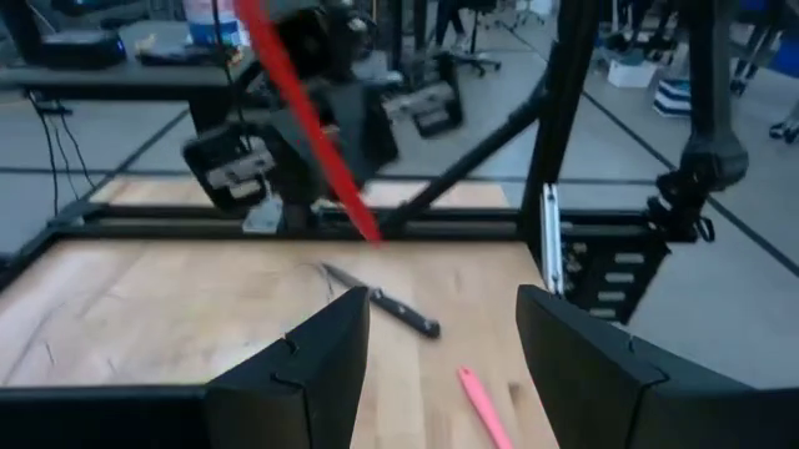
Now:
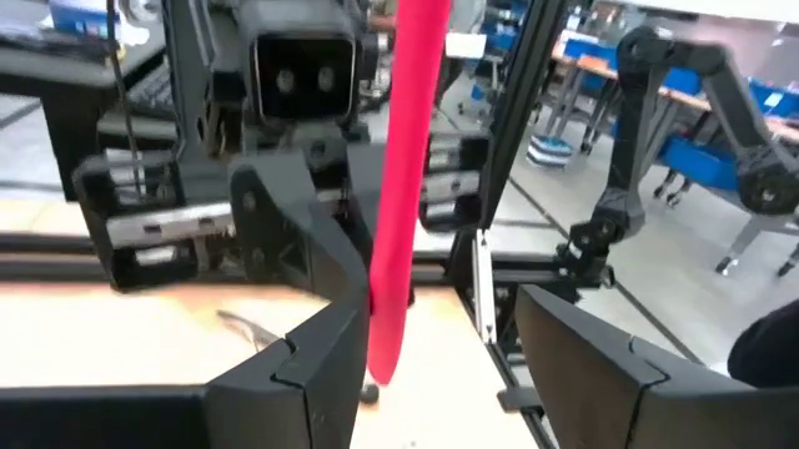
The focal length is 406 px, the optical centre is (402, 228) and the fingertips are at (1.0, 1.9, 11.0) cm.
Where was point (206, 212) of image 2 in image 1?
[259, 157]
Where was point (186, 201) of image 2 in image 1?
[248, 153]
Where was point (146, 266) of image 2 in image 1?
[238, 198]
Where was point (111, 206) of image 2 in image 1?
[205, 164]
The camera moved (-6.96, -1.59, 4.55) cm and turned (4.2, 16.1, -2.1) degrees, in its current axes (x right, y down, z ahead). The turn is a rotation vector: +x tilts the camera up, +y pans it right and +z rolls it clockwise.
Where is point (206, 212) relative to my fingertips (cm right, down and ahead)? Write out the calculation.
In image 1: (259, 157)
Lens distortion: small
Corrected for the turn = (259, 157) rotated by (-4.2, -16.1, 2.1) degrees = (118, 171)
Shift in x = 118 - 206 = -88 px
Pixels from centre = 118 - 402 = -284 px
Depth = (focal length * move right - pixels from centre * move ahead) / shift = (406 * (-6.96) - (-284) * 4.55) / (-88) = (-2825.76 - (-1292.2)) / (-88) = -1533.56 / (-88) = 17.4 cm
Right of the camera = (x - centre x) * depth / focal length = (206 - 402) * 17.4 / 406 = -8.4 cm
Down from the camera = (y - centre y) * depth / focal length = (212 - 228) * 17.4 / 406 = -0.7 cm
Offset = (right, down, depth) - fingertips = (-8.4, -0.7, 17.4) - (1.0, 1.9, 11.0) = (-9.4, -2.6, 6.4) cm
Is that point where the fingertips would close? no
